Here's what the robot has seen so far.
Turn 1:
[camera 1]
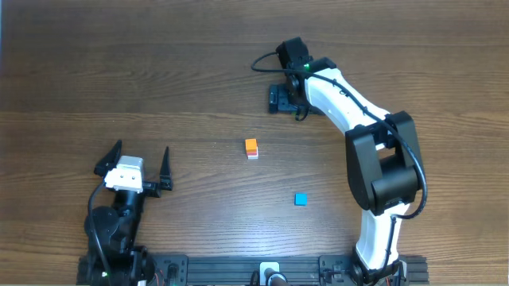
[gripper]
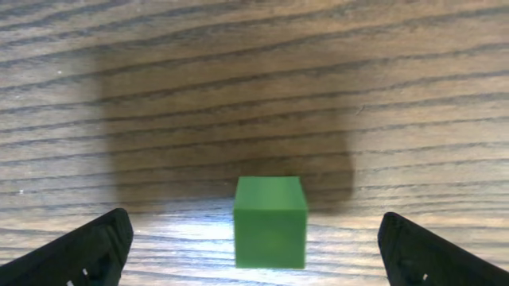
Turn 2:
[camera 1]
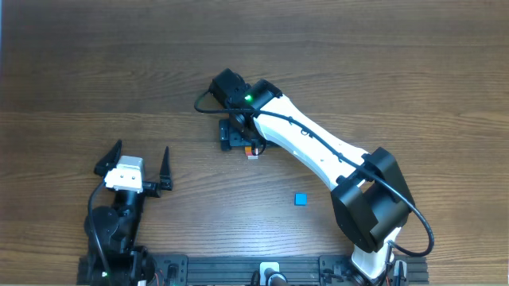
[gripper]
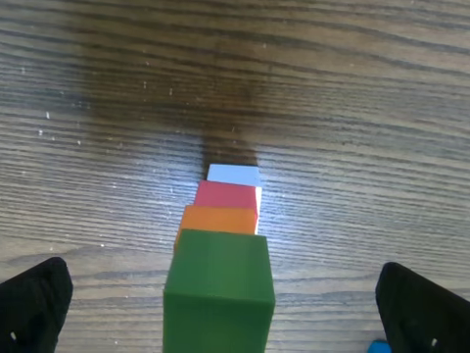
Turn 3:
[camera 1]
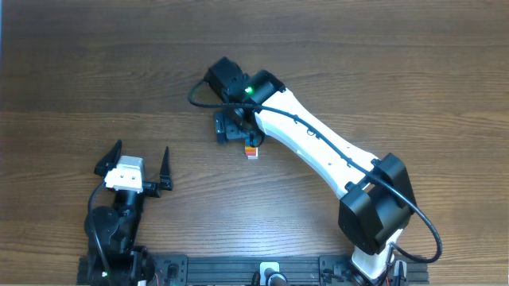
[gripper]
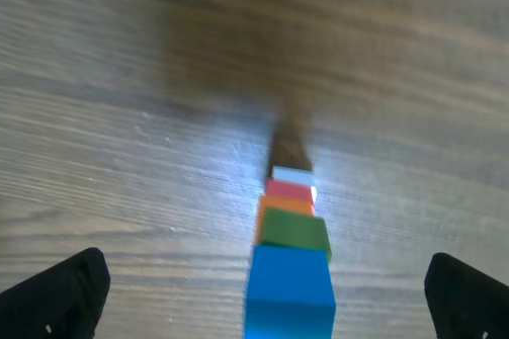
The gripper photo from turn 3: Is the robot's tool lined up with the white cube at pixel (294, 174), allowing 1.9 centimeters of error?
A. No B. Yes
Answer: A.
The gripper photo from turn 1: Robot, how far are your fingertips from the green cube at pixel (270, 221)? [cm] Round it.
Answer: 1 centimeter
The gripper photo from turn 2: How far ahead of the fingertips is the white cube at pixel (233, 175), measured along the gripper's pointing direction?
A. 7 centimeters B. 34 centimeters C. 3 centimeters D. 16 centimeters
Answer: A.
